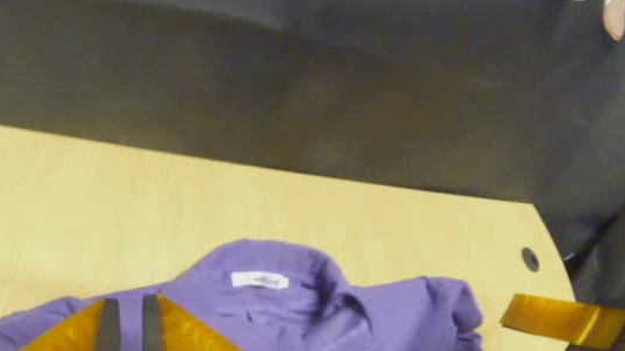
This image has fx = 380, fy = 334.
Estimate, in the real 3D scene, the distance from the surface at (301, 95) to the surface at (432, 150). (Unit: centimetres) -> approx 24.2 centimetres
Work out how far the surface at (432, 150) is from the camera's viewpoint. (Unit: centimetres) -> Close to 55.7 centimetres.
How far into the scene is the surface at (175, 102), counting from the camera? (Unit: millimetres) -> Its depth is about 412 millimetres.
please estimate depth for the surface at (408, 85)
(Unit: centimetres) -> Depth: 45.4 centimetres.
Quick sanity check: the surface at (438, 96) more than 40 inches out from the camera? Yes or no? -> no
